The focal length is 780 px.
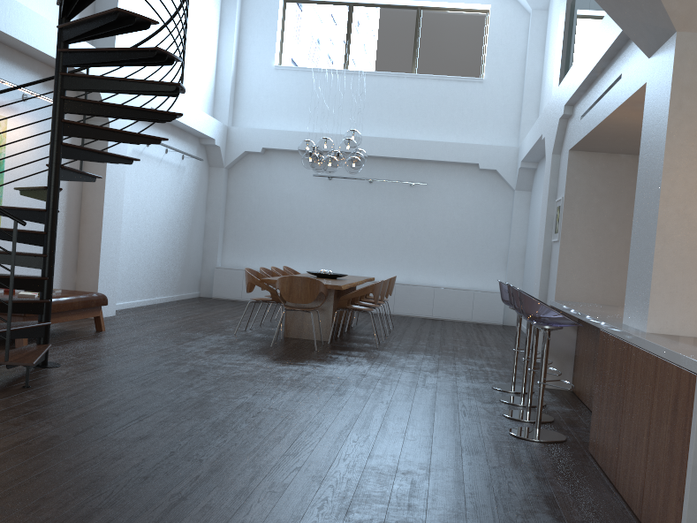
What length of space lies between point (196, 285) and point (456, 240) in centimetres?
509

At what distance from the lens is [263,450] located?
4.46m

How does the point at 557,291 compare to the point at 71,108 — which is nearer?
the point at 71,108

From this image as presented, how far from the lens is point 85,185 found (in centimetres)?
1024

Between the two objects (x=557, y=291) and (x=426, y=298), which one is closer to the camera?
(x=557, y=291)

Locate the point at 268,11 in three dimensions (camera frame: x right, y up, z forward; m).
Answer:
(-1.57, 4.88, 15.53)

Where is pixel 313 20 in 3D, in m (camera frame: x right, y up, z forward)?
(-0.70, 4.79, 15.77)

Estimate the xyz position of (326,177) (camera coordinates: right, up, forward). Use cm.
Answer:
(-42, 162, 1517)

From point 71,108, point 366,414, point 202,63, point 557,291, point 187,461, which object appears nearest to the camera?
point 187,461

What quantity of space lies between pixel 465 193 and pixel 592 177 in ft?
20.8

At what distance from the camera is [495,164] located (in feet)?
48.2

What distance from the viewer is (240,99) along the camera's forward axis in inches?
615

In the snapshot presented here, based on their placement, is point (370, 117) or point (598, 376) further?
point (370, 117)

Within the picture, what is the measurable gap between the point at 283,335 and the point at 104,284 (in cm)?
247

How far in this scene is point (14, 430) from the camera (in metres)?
4.46

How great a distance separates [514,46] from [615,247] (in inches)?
289

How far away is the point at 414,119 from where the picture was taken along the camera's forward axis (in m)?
15.2

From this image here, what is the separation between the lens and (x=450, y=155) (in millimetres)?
14802

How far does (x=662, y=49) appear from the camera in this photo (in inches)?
182

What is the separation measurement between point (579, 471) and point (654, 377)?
3.63 ft

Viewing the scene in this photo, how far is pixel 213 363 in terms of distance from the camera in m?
7.40

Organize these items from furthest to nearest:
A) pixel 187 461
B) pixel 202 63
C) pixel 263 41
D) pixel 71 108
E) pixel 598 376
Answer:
pixel 263 41 > pixel 202 63 > pixel 71 108 > pixel 598 376 > pixel 187 461

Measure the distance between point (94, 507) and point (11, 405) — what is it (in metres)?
2.03
